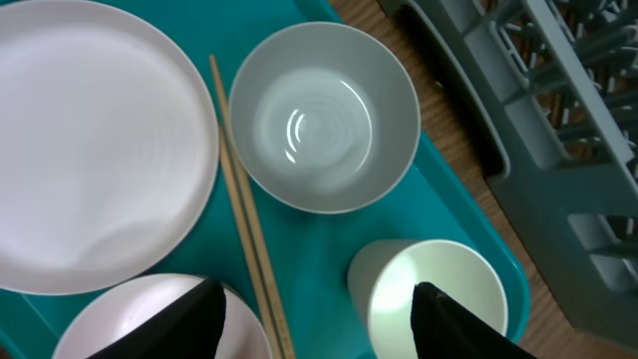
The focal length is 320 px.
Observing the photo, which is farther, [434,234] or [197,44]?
[434,234]

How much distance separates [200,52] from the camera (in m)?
0.234

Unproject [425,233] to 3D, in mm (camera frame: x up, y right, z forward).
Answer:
(-42, 82, 253)

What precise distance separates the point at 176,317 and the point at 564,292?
0.983 feet

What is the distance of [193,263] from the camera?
0.228 metres

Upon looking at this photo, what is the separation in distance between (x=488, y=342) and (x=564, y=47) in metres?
0.170

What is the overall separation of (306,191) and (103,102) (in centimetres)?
15.4

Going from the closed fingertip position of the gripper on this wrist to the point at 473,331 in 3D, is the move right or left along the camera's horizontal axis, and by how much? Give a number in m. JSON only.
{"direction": "right", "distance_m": 0.032}

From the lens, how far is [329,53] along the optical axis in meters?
0.220

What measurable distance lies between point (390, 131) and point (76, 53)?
0.723 ft

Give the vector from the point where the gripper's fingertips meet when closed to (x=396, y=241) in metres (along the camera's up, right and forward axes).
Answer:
(-0.006, 0.050, 0.115)

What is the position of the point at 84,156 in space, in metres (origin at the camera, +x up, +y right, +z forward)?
(0.017, -0.161, 0.219)

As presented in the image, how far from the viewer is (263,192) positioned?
23.6 centimetres

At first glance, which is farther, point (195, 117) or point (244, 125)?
point (195, 117)

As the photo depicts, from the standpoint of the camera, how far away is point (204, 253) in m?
0.229

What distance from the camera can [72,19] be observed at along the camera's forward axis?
0.206 m

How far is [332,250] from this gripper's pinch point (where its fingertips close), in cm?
14.9

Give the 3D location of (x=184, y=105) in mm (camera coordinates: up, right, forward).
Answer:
(53, -95, 227)

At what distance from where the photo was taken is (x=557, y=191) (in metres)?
0.211

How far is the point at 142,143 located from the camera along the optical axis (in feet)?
0.735

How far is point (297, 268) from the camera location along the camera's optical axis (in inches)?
9.39

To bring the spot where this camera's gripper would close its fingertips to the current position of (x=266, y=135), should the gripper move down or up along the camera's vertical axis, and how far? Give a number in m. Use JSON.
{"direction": "up", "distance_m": 0.065}

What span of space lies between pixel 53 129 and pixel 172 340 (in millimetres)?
226

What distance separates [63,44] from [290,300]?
233 millimetres

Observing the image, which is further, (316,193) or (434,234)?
(434,234)
